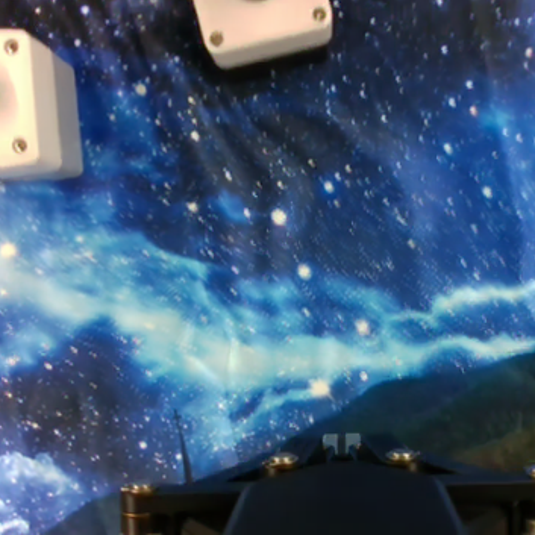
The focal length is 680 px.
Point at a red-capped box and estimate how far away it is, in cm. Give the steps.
Position in the image: (261, 25)
Opposite edges: (200, 29), (332, 29)
Size in pixels = 332 - 200 = 132 px
True size ≈ 7.2 cm
Distance from the camera = focal length · true size / size in pixels = 680 · 7.2 / 132 = 37.1 cm
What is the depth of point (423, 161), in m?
0.444
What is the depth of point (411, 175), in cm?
44.3
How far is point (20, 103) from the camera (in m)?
0.368
